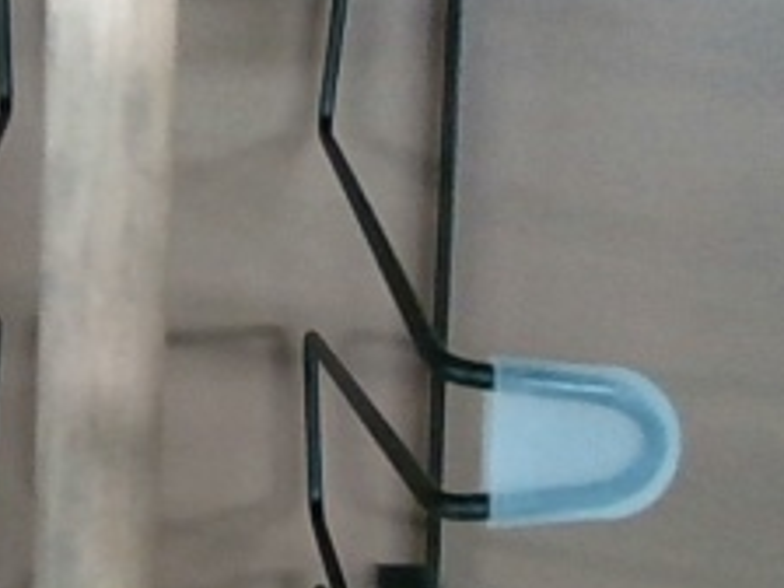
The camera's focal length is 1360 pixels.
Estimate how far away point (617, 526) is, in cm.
32.1
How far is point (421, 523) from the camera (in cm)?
32.1
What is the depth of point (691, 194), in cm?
31.1
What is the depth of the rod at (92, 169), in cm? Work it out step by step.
Physical span ~ 1.3 cm
Edges: (45, 168), (170, 171)
Apparent span = sqrt((170 - 45)**2 + (171 - 168)**2) = 125 px
Distance from the camera = focal length * physical span / apparent span = 1360 * 1.3 / 125 = 14.1 cm
